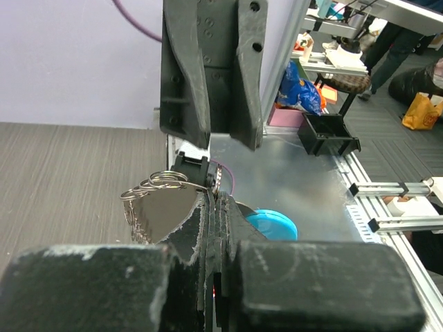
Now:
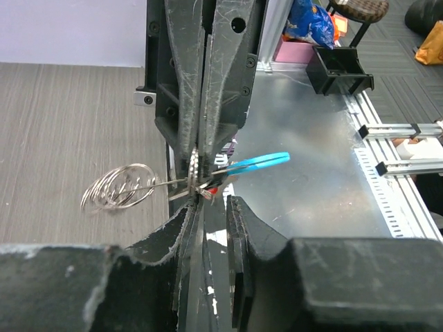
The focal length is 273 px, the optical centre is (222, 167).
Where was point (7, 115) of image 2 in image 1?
[22, 169]
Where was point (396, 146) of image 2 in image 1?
[387, 204]
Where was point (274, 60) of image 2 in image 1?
[268, 124]
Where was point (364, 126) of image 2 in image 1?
[354, 184]
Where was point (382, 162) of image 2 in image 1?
[374, 219]
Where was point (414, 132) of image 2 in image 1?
[402, 190]
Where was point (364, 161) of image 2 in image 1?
[356, 218]
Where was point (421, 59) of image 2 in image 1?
[408, 124]
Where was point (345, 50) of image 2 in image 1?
[331, 117]
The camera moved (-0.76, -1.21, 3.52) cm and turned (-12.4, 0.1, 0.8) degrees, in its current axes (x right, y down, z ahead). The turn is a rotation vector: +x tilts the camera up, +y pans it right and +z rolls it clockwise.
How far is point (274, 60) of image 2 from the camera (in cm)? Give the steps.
In image 1: (268, 124)
Lens distortion: small
With the camera's turn undone = (268, 124) rotated by (12.4, -0.1, -0.8) degrees = (269, 60)
Parallax in x = 269 - 274 = -5 px, too small to triangulate
Estimated depth ≈ 81.3 cm
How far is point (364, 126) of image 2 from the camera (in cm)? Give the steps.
In image 1: (354, 184)
Lens distortion: small
With the camera's turn undone = (354, 184) rotated by (12.4, -0.1, -0.8) degrees = (355, 123)
Parallax in x = 355 - 364 = -9 px, too small to triangulate
Estimated depth ≈ 70.6 cm
